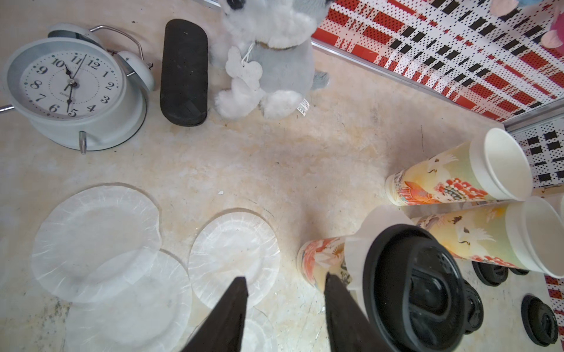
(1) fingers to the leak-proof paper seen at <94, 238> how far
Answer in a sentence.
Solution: The leak-proof paper seen at <94, 238> lies roughly 25.9 cm from the fingertips.
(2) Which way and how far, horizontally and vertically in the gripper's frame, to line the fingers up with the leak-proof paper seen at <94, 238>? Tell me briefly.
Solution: The gripper should go 22.1 cm left and 7.8 cm down.
